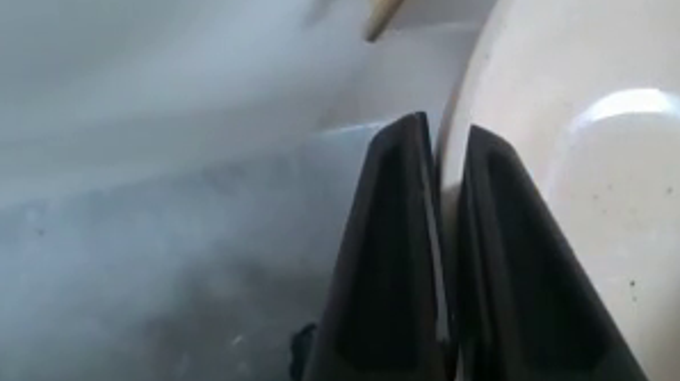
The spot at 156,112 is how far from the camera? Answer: about 560 mm
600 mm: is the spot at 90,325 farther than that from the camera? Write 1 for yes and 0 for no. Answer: 1
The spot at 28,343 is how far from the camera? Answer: about 832 mm
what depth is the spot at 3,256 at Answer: about 836 mm
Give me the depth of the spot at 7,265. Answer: about 837 mm
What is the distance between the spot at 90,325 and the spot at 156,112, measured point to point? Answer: about 387 mm
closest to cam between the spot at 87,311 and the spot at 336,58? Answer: the spot at 336,58
